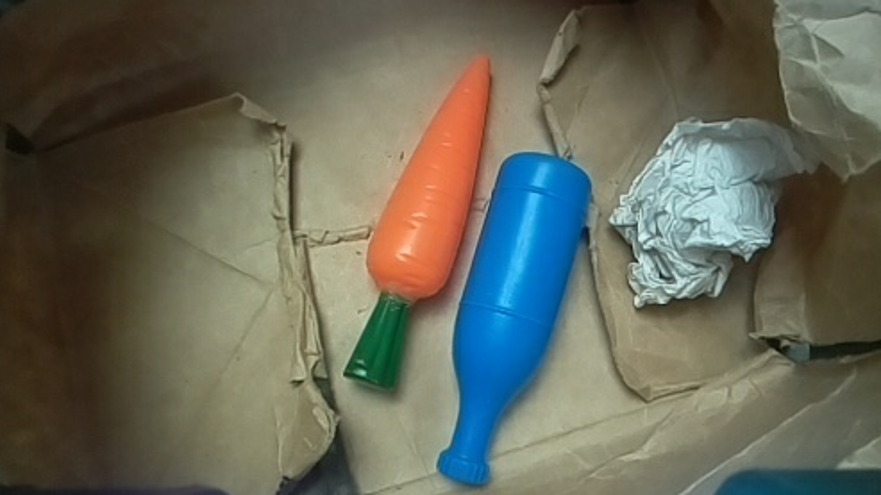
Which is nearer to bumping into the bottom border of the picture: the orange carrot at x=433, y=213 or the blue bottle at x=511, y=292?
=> The blue bottle
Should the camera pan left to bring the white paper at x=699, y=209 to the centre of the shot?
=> No
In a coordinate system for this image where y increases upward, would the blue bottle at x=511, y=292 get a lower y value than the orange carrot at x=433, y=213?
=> Yes
